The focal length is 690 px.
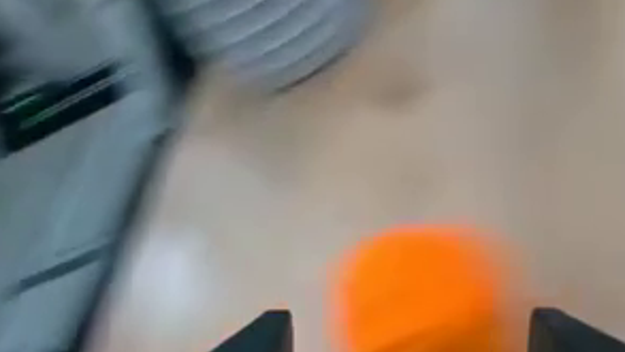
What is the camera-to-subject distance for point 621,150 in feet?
1.05

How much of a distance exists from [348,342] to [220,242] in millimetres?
217

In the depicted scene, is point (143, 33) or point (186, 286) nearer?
point (186, 286)

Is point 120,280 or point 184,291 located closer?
point 184,291

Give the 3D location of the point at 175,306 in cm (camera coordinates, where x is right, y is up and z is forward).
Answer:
(-8.3, -8.1, 42.8)

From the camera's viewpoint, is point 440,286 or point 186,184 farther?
point 186,184

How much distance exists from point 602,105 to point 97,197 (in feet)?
1.36

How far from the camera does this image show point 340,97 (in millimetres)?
503

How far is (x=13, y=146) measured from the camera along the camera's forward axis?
31.11 inches

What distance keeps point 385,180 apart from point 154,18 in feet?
1.13

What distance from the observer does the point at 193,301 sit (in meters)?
0.42

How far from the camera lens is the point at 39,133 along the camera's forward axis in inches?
30.74

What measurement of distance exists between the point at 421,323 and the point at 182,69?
1.626 feet

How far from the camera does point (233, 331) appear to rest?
0.38 m

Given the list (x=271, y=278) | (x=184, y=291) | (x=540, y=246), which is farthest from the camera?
(x=184, y=291)

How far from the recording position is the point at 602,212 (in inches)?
11.89

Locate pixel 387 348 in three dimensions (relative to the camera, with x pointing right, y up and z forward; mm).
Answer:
(26, -61, 238)

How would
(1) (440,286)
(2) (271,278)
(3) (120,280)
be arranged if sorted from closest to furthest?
1. (1) (440,286)
2. (2) (271,278)
3. (3) (120,280)

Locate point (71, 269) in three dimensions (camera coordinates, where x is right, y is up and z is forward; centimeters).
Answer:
(-18.0, -7.1, 52.8)

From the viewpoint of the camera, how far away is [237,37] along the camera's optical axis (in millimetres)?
518

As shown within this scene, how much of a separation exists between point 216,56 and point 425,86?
176 mm

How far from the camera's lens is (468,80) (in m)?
0.43
